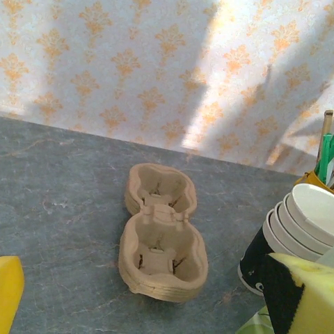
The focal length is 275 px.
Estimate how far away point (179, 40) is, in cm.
52.1
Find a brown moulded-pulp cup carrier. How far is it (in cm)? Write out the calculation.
Pixel: (162, 241)
Endpoints: (125, 228), (201, 236)
Size in the image = sqrt((201 - 125)**2 + (236 - 228)**2) = 76 px
Real size ~ 10.1 cm
Depth = focal length * real size / size in the image = 275 * 10.1 / 76 = 36.5 cm
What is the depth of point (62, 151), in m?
0.53
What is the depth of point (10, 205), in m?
0.41
